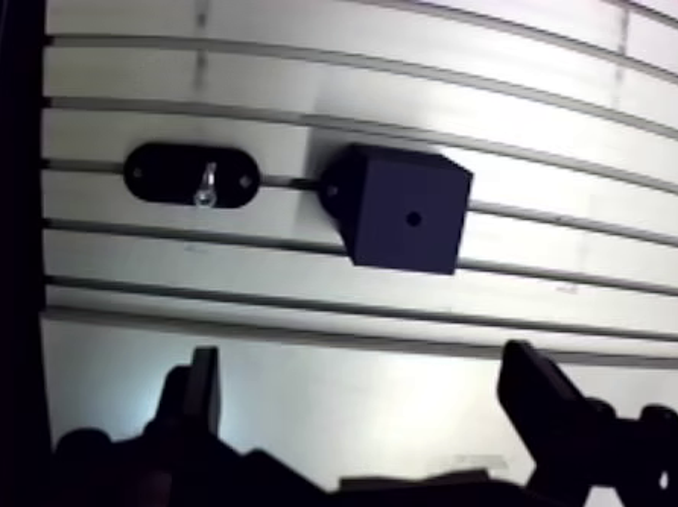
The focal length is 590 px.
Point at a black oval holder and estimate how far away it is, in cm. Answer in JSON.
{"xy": [160, 172], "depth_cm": 42.8}
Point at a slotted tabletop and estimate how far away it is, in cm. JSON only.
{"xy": [622, 258], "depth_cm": 46.3}
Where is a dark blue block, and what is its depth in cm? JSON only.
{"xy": [379, 228], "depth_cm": 38.4}
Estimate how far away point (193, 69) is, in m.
0.410
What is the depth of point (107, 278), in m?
0.474
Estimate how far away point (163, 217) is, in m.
0.455
